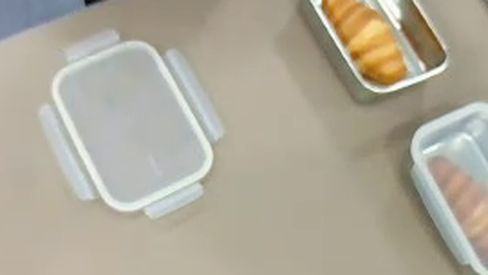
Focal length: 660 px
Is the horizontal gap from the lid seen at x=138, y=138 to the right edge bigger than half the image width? yes
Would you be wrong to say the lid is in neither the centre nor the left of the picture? yes
